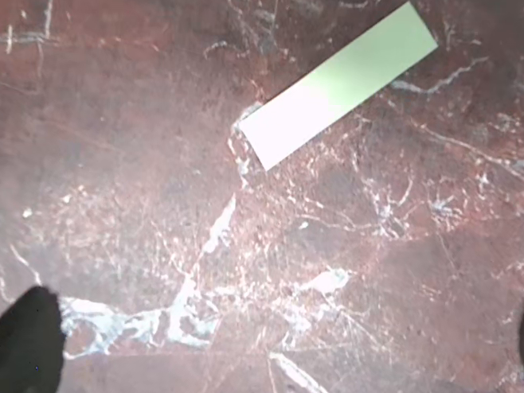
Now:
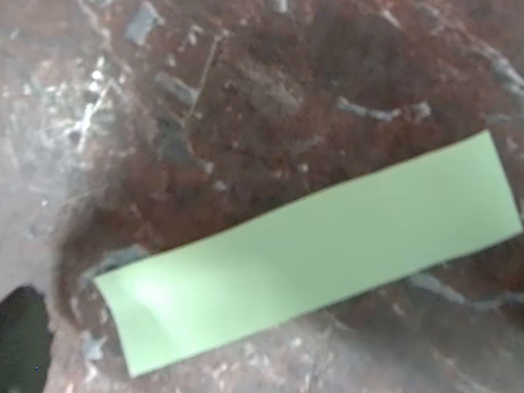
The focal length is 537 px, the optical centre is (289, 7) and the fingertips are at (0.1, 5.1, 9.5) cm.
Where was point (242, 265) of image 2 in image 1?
[307, 96]
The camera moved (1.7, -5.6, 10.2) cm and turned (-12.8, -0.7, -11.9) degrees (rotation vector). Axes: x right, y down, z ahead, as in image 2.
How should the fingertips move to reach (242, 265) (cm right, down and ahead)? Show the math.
Same point in image 1: (307, 96)
Lens distortion: small
With the camera's turn undone = (307, 96) rotated by (12.8, 0.7, 11.9) degrees = (307, -21)
Parallax in y = -21 − 265 = -286 px
Pixels from centre = -21 − 7 = -28 px
Depth = (focal length × move down − pixels from centre × move ahead) ÷ parallax = (537 × (-5.6) − (-28) × 10.2) ÷ (-286) = (-3007.2 − (-285.6)) ÷ (-286) = -2721.6 ÷ (-286) = 9.5 cm
Right of the camera ≈ -0.8 cm
Down from the camera ≈ 4.3 cm
Offset = (right, down, depth) − fingertips = (-0.8, 4.3, 9.5) − (0.1, 5.1, 9.5) = (-0.9, -0.8, 0.0) cm
If I closed now, would that point be between the fingertips? yes
